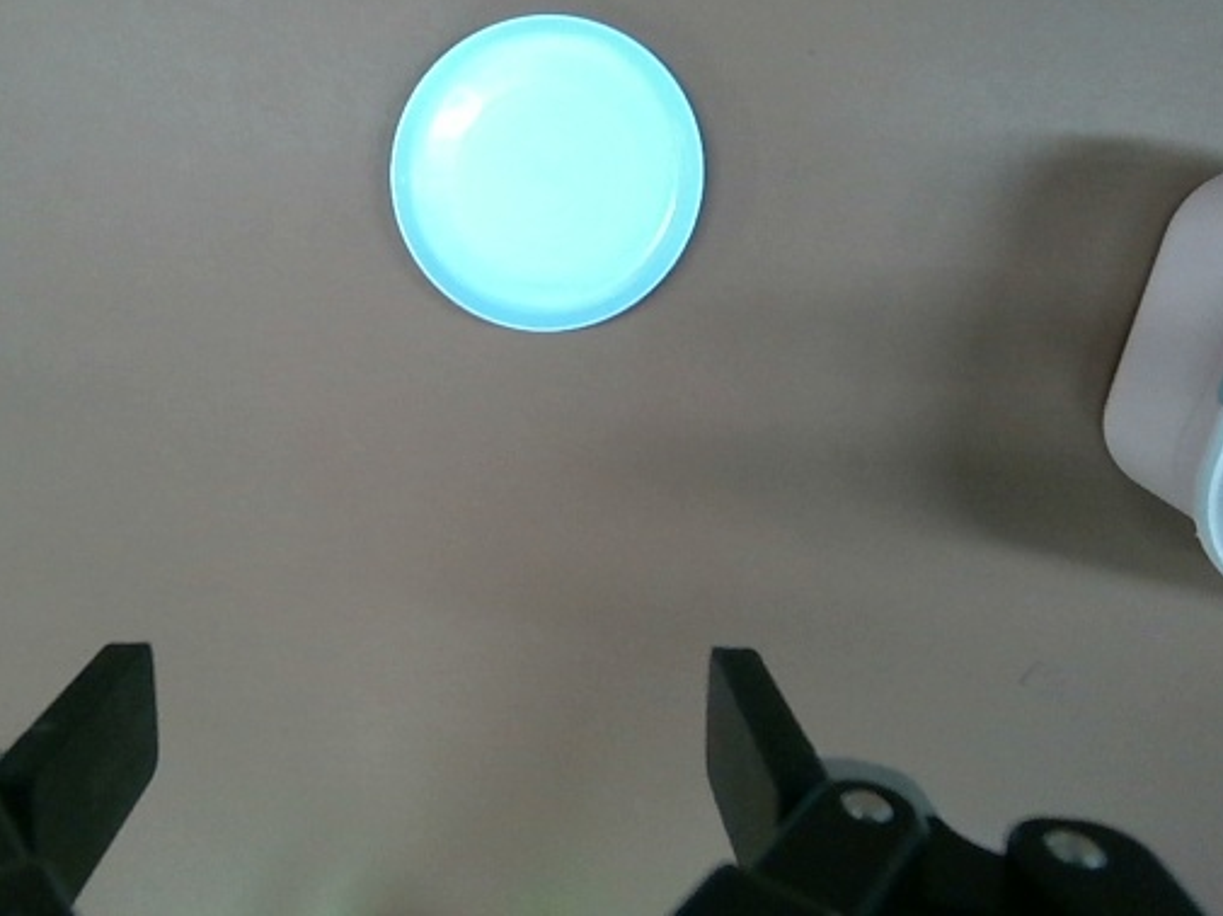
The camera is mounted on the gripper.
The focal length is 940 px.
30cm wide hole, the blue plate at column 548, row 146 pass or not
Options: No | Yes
Yes
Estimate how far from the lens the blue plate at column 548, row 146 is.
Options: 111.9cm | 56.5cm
56.5cm
